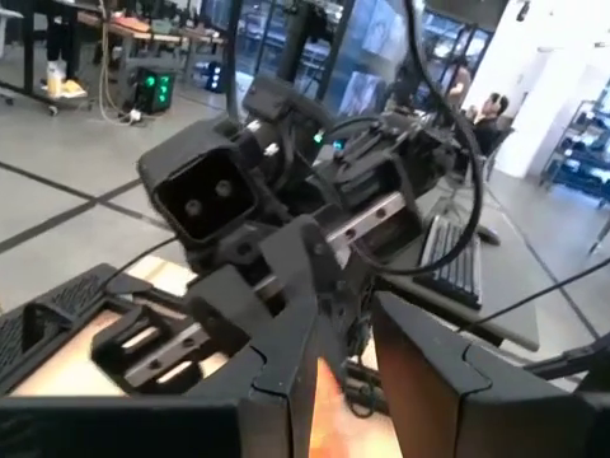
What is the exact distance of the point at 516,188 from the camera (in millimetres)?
5093

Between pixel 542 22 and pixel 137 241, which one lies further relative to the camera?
pixel 542 22

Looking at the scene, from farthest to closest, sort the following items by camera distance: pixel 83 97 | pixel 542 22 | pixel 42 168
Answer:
1. pixel 542 22
2. pixel 83 97
3. pixel 42 168

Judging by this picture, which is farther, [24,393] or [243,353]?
[24,393]

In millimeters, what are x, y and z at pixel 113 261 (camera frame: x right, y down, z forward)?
(-1008, 171, 2155)

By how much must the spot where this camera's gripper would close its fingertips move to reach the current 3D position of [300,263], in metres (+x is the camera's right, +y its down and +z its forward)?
(-0.012, -0.004, 0.077)

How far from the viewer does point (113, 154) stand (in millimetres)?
3323

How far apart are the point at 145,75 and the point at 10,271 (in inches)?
115.01

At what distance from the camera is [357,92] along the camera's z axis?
3.324 ft

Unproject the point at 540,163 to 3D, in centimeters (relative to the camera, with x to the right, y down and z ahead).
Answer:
(278.7, -77.4, 485.6)

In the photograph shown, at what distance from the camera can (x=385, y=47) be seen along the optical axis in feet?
3.57

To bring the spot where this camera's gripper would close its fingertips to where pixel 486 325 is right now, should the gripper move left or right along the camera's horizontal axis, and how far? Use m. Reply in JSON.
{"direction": "right", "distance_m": 0.359}

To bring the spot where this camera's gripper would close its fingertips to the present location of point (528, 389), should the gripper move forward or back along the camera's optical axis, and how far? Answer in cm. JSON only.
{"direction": "back", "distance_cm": 5.2}

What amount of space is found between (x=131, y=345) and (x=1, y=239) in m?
2.31

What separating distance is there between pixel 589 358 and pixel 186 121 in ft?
14.91

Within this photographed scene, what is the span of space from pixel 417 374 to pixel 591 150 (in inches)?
229.35

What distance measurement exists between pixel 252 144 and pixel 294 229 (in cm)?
5.1

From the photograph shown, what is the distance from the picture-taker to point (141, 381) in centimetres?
20.4

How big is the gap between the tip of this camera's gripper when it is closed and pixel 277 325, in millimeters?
30

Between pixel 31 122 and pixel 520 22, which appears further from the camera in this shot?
pixel 520 22

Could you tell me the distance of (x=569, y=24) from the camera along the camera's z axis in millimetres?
4149

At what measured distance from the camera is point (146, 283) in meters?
0.71

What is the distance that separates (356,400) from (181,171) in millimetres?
546

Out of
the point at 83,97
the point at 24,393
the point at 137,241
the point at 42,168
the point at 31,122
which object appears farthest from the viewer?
the point at 83,97

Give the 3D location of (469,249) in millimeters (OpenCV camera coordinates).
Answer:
(440, 56, 1100)

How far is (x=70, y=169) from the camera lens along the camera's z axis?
2886 mm

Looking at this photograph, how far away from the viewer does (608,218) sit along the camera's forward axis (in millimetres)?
4858
